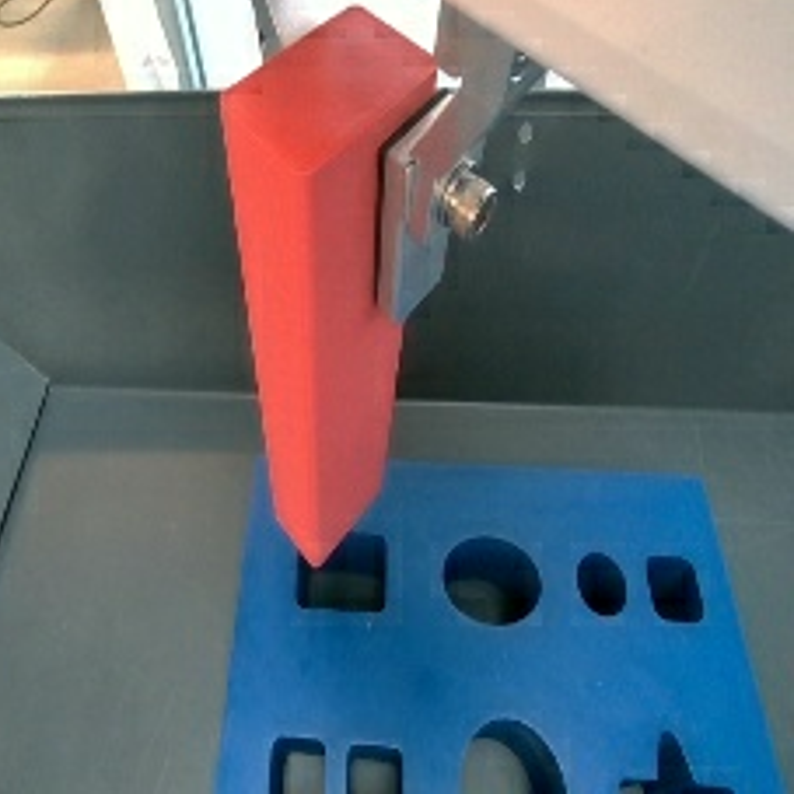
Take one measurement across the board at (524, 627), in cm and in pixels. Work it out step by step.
Physical size: about 22.7 cm
Edges: (236, 627), (739, 627)
Size in pixels = 739 - 236 = 503 px
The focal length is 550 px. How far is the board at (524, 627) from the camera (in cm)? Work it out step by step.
Distance from the camera = focal length * physical size / size in pixels = 550 * 22.7 / 503 = 24.8 cm
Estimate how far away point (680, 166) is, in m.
0.272
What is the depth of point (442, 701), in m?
0.235
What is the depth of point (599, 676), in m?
0.236
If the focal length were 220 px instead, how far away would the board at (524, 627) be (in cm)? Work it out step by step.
Distance from the camera = focal length * physical size / size in pixels = 220 * 22.7 / 503 = 9.9 cm
